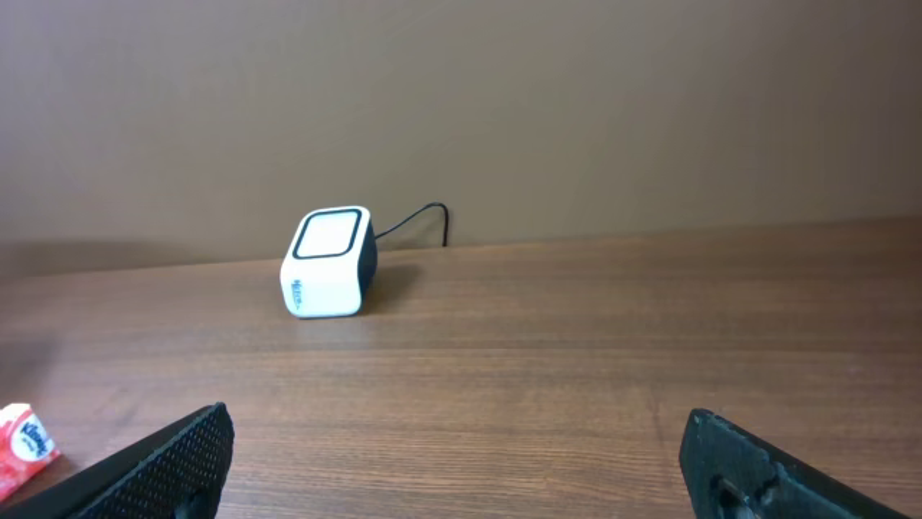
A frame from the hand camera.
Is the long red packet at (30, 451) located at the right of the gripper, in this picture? no
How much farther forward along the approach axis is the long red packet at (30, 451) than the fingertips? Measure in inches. 7.3 inches
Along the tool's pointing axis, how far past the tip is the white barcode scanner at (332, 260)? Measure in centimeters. 38.4 centimeters
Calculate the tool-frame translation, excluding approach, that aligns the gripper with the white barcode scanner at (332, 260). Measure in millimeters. left: 137 millimeters, down: 140 millimeters
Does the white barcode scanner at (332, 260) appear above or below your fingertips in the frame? above
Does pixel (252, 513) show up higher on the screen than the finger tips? no
